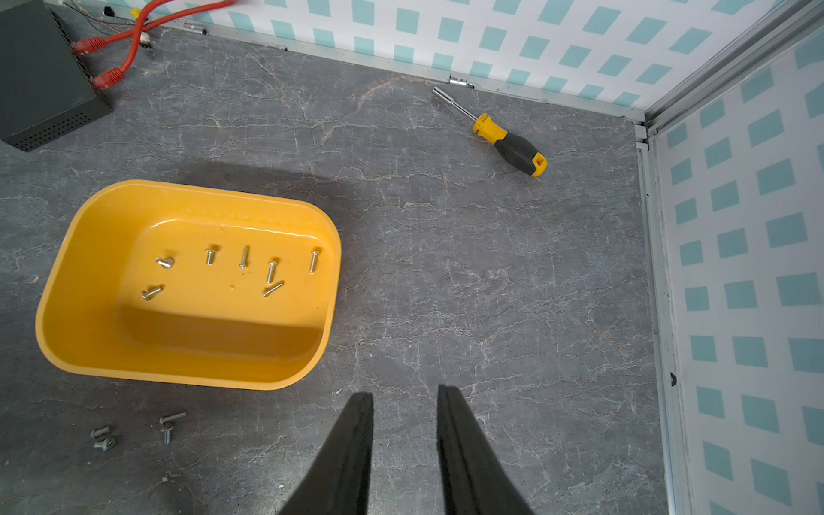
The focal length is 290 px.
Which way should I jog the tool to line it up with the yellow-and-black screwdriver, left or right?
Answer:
Right for the yellow-and-black screwdriver.
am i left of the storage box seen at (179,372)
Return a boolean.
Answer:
false
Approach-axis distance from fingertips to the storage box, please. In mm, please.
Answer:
Looks like 120mm.
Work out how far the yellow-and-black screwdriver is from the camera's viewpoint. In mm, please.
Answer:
Somewhere near 386mm.
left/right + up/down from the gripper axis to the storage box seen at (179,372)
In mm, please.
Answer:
Move 205mm to the left and 119mm down.
